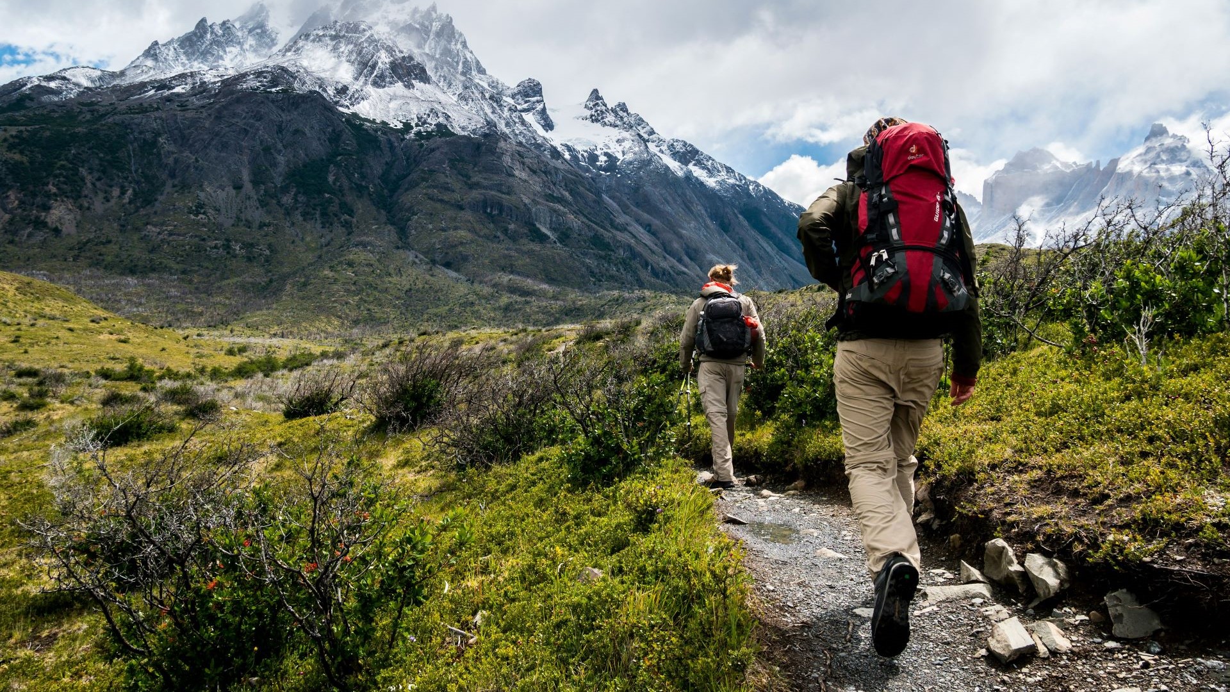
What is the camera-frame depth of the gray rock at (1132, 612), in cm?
254.3
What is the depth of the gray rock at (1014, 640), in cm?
255.5
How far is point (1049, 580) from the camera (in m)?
2.920
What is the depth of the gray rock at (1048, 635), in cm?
258.2
